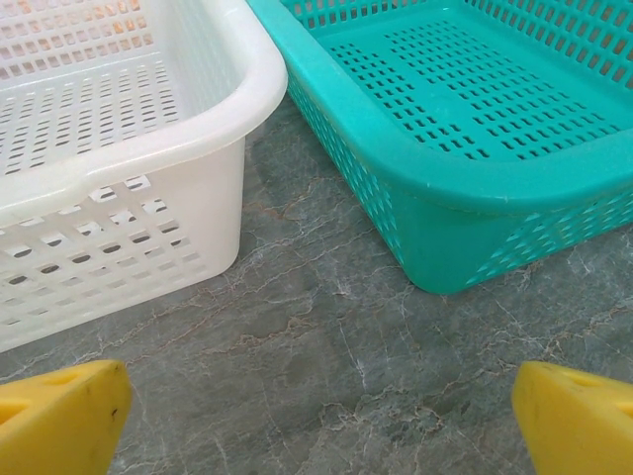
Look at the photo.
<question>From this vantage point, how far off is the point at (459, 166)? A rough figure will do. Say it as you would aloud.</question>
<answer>eight centimetres</answer>
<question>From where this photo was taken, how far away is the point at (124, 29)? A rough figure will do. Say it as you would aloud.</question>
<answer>thirty-five centimetres</answer>
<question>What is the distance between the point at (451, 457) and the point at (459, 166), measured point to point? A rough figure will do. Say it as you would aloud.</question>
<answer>eleven centimetres</answer>
